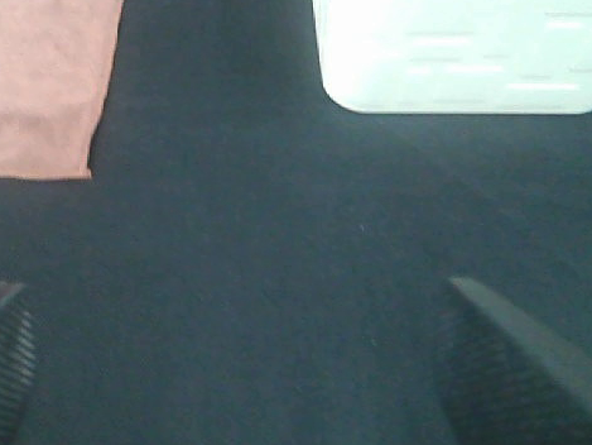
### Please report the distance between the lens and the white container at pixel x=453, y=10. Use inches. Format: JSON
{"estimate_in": 13.9}

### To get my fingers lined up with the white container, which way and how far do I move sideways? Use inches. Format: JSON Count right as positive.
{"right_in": 5.1}

